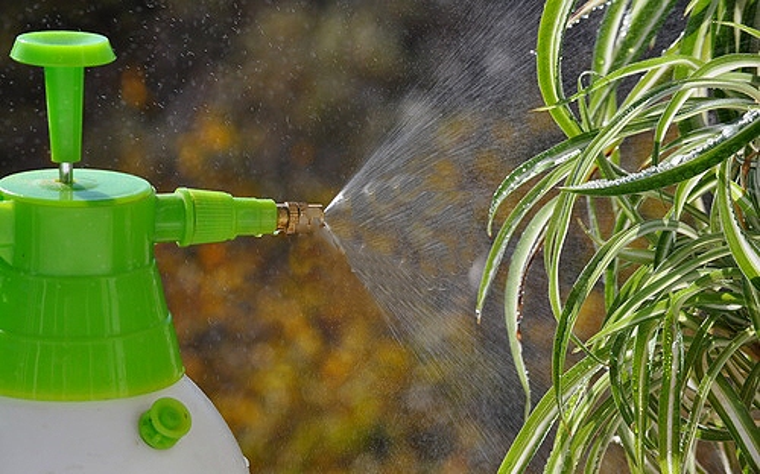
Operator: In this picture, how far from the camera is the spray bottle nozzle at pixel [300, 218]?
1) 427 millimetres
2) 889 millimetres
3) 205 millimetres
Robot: 2
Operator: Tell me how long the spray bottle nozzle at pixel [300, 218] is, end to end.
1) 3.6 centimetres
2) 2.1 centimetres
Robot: 2
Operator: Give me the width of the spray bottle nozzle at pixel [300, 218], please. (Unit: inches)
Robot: 0.5 inches
